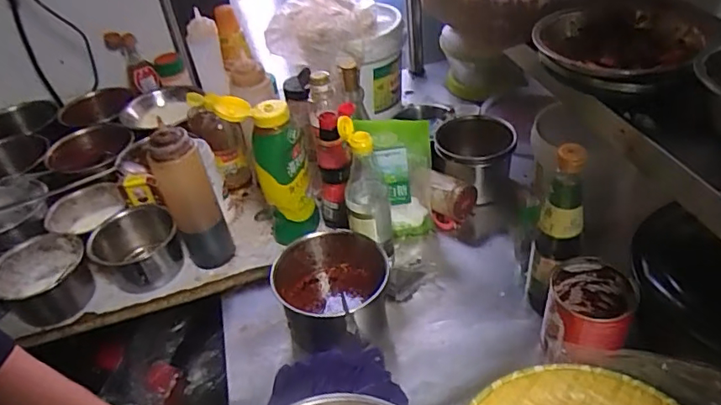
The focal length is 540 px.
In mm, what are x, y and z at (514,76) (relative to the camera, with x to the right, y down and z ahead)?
(337, -275, 1188)

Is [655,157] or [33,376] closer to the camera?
[33,376]

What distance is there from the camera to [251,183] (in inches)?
40.60

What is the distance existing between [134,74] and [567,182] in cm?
93.0

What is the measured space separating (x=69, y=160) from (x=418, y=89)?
76.7cm

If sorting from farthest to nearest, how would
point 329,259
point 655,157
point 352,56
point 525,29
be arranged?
1. point 352,56
2. point 329,259
3. point 525,29
4. point 655,157

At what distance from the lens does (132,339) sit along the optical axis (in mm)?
1096

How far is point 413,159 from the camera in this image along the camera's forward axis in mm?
866

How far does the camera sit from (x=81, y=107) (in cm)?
118.4

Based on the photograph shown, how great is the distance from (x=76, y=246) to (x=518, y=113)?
895mm

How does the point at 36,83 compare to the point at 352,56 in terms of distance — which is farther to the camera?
the point at 36,83

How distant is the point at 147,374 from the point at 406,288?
0.65 metres

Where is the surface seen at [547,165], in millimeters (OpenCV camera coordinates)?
(297, -58, 862)

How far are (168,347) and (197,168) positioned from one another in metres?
0.59

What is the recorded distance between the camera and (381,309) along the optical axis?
0.79 metres

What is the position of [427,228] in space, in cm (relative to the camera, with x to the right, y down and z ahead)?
(11.2, 4.5, 91.4)

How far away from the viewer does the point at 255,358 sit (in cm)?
77.4

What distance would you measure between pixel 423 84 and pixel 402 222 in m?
0.53

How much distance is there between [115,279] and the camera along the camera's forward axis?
85.7 centimetres

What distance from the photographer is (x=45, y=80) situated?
116.9 centimetres

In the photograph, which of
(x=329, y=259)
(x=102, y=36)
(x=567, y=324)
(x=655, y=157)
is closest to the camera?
(x=655, y=157)

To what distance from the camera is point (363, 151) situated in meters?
0.71

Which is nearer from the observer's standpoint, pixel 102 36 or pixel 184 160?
pixel 184 160
